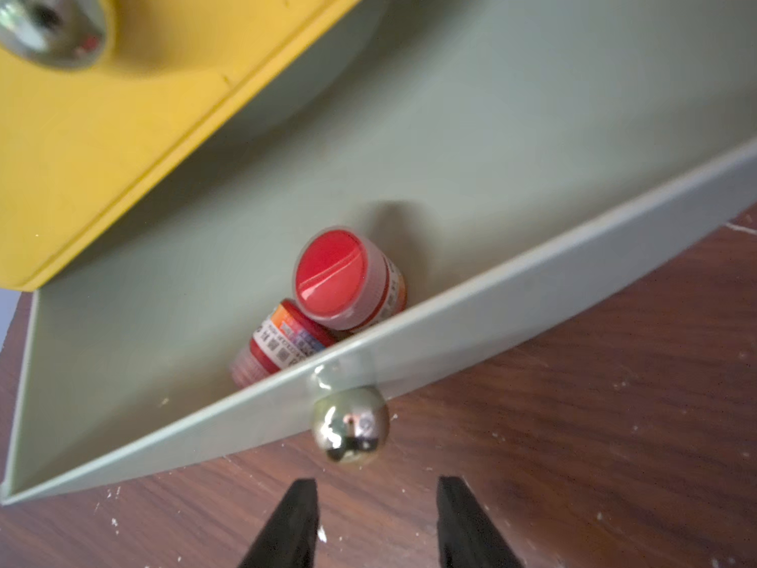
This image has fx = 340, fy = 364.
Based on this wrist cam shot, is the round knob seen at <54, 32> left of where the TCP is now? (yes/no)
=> yes
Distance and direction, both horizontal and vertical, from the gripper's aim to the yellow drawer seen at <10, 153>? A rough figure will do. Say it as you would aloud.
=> eight centimetres to the left, eight centimetres up
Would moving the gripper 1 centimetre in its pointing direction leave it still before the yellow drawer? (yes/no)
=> yes
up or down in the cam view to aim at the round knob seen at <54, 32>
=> up
